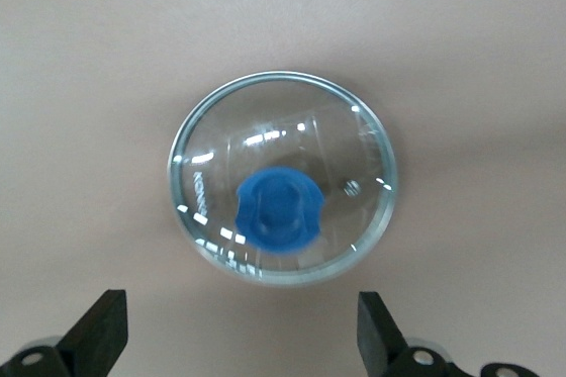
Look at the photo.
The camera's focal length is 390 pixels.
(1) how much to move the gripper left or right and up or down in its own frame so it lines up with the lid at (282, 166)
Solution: It's 2.0 cm right and 3.9 cm up in the gripper's frame.
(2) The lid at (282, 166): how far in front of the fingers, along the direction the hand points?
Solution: 13.4 cm more.
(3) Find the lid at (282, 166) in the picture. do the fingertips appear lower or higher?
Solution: The fingertips are lower in the picture.
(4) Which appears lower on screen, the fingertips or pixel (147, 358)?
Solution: In the image, pixel (147, 358) appears lower than the fingertips.
